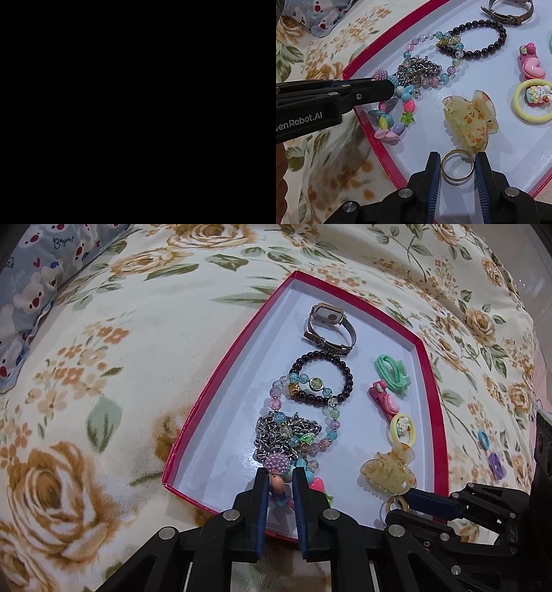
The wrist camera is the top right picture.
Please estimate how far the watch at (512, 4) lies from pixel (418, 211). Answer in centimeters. 24.4 cm.
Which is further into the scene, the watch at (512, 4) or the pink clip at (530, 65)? The watch.
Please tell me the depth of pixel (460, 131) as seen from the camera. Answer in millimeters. 119 mm.
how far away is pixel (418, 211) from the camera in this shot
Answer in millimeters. 73 mm.
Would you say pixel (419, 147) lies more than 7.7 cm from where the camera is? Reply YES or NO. YES.
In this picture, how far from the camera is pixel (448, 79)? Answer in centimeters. 16.7 cm.
